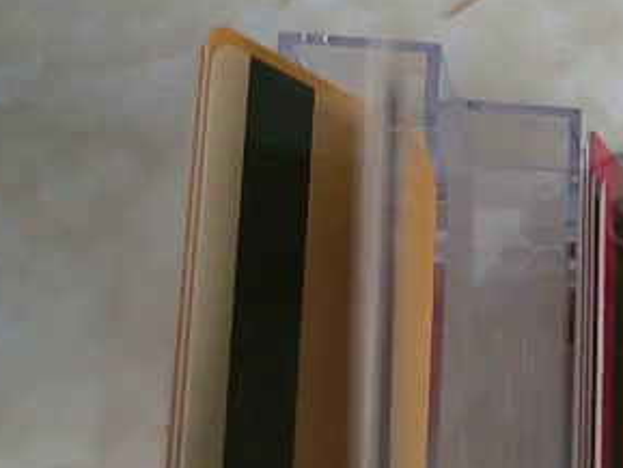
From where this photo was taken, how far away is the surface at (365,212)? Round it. 12 centimeters.
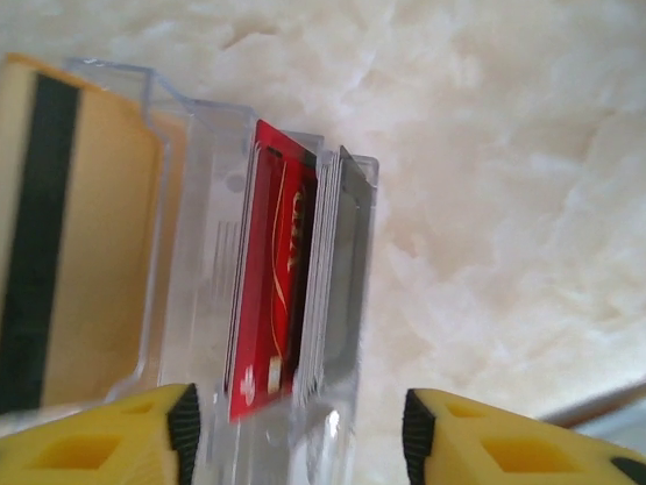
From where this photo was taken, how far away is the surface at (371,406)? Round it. 21 centimeters.
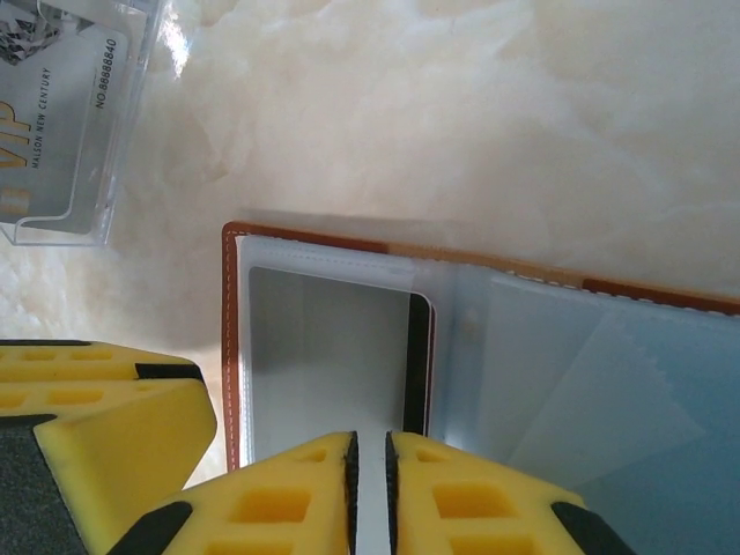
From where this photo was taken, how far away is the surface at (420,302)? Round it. 11 centimeters.
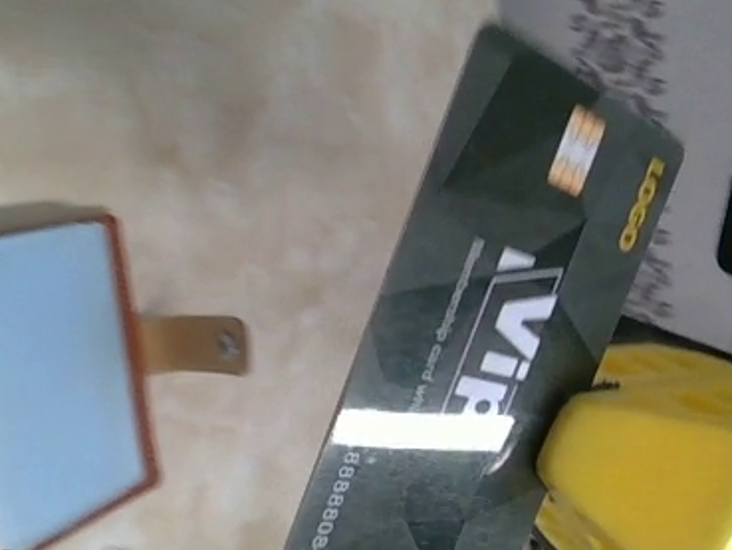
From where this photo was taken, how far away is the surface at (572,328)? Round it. 13 centimeters.
